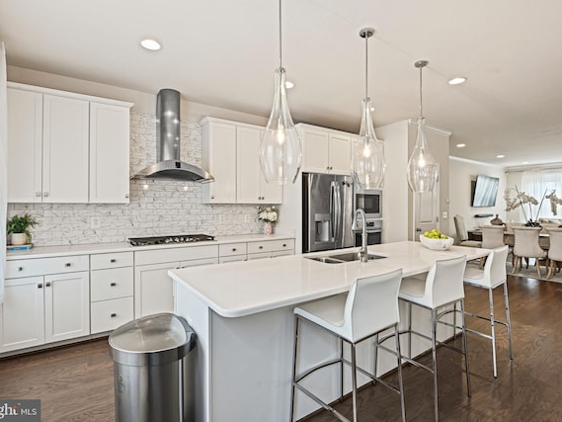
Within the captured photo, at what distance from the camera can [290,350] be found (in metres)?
1.83

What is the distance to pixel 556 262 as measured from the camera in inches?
234

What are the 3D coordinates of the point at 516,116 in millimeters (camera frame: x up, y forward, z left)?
(1319, 4298, -3275)

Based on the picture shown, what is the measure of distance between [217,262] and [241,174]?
1170 millimetres

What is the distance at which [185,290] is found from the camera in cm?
182

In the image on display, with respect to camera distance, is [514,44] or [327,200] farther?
[327,200]

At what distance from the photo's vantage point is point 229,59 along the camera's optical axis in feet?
9.00

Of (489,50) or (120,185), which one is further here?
(120,185)

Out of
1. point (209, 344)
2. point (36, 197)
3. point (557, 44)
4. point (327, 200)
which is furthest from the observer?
point (327, 200)

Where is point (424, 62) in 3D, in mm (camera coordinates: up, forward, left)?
(1302, 2733, -1260)

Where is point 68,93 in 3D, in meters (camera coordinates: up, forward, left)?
(1.09, 2.96, 1.97)

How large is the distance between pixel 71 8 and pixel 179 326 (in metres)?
2.13

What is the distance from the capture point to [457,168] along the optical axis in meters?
8.28

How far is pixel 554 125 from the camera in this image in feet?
15.7

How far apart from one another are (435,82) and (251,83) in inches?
74.2

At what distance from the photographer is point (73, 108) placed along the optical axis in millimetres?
2999

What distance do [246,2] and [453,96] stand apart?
2.70 metres

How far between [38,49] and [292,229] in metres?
3.06

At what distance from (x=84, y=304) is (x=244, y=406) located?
1.98m

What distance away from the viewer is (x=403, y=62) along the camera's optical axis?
2743mm

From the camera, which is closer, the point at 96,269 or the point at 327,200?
the point at 96,269

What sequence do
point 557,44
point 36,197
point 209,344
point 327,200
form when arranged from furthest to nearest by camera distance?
1. point 327,200
2. point 36,197
3. point 557,44
4. point 209,344

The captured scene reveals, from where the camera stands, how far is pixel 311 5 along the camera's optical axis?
199cm
